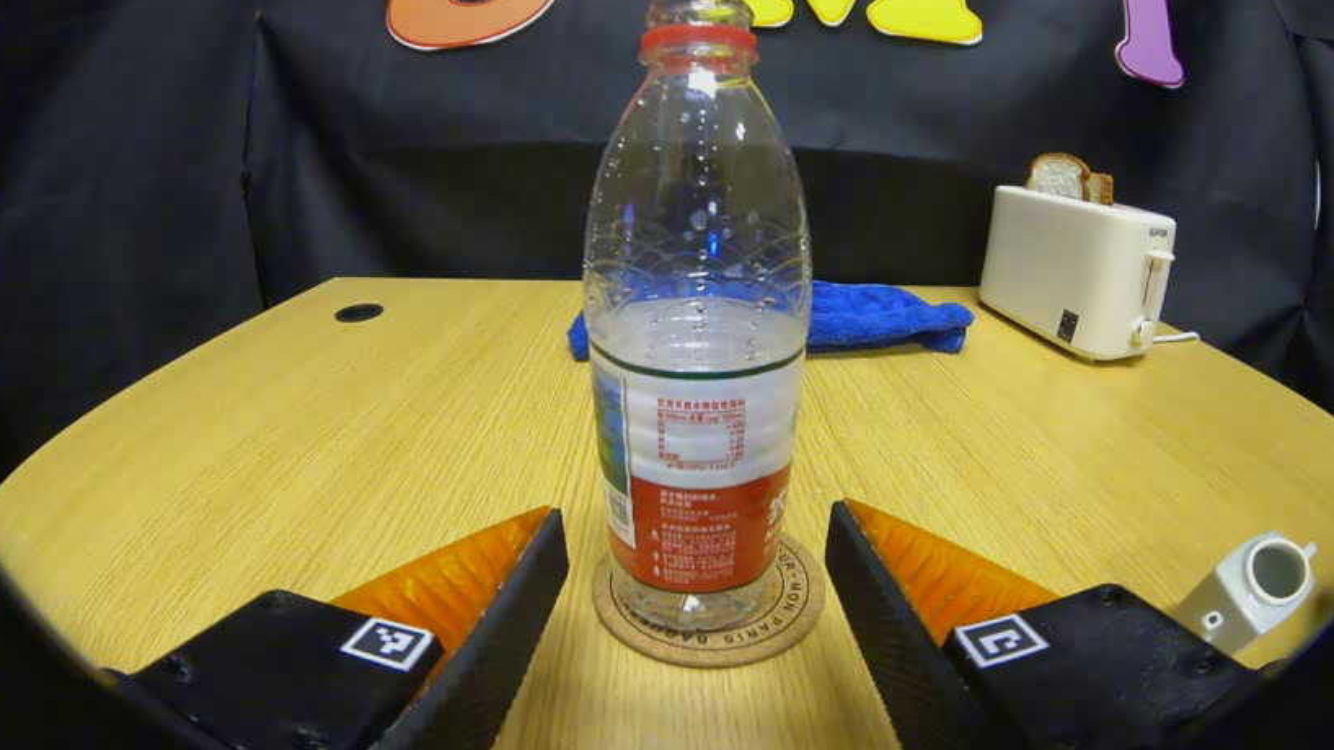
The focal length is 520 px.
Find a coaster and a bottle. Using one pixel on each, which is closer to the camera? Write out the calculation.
Coaster: pixel (770, 631), depth ≈ 14.3 cm
Bottle: pixel (698, 232), depth ≈ 10.6 cm
Compare the depths: 10.6 < 14.3
Closer to the camera: bottle
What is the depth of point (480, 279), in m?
0.570
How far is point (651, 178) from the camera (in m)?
0.106
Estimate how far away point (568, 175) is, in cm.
53.0
